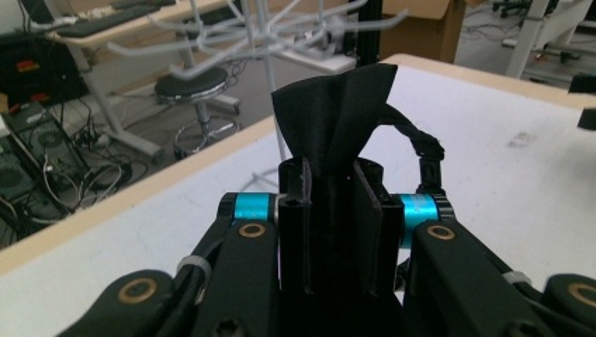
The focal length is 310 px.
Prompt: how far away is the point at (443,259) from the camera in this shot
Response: 63mm

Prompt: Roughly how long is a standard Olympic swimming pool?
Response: 50 metres

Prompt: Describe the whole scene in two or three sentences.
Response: A black robotic gripper holds a piece of black fabric with a strap above a white tabletop with a light wooden edge. Behind it stands a white rack with several spreading arms. The cluttered background includes a stool, a desk, cables and a cardboard box.

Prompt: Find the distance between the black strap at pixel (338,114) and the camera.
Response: 97mm

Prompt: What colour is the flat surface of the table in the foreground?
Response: White

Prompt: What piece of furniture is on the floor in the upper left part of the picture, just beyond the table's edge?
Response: A round stool

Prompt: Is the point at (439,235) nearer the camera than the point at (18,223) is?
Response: yes

